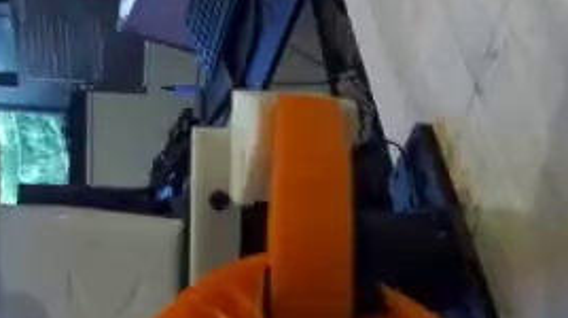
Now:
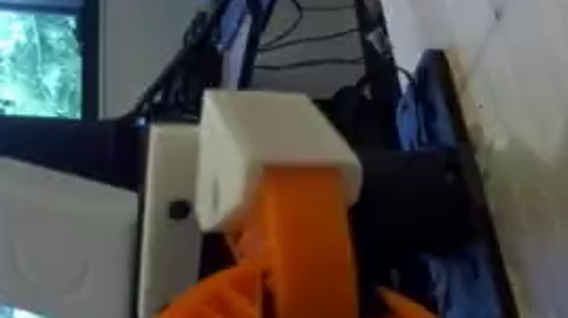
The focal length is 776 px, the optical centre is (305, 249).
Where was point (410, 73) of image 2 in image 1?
[400, 145]
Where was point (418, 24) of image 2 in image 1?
[406, 103]
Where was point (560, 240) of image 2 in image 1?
[545, 281]
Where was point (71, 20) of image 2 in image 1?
[54, 120]
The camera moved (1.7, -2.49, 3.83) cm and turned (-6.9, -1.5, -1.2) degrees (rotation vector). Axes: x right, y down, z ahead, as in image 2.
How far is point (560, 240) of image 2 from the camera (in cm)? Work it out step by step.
Match in image 1: (545, 281)
Lens distortion: small
Corrected for the turn = (545, 281) rotated by (6.9, 1.5, 1.2) degrees = (568, 193)
Shift in y = 193 − 240 = -47 px
Pixels from centre = 193 − 249 = -56 px
Depth = (focal length × move down − pixels from centre × move ahead) / shift = (776 × (-2.49) − (-56) × 3.83) / (-47) = (-1932.24 − (-214.48)) / (-47) = -1717.76 / (-47) = 36.5 cm
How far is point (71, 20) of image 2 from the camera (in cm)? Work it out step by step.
Match in image 1: (54, 120)
Lens distortion: small
Corrected for the turn = (54, 120) rotated by (6.9, 1.5, 1.2) degrees = (73, 18)
Shift in x = 73 − 71 = 2 px, too small to triangulate
Estimated depth ≈ 305.2 cm
